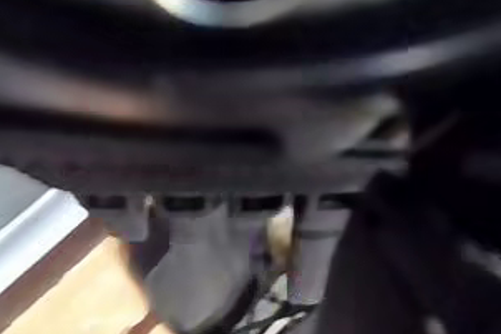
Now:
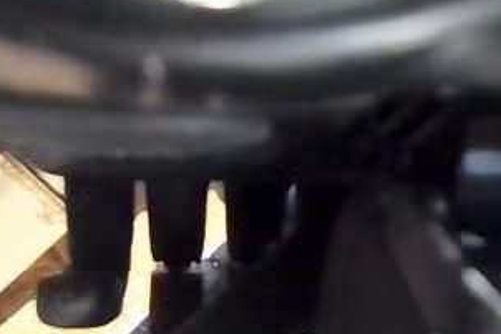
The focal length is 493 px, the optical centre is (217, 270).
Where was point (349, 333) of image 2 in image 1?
on the gripper
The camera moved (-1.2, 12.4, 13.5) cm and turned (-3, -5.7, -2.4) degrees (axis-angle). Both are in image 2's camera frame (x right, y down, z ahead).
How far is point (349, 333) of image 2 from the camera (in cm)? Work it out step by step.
In image 1: it moves with the camera, so can't triangulate
Depth ≈ 5.8 cm
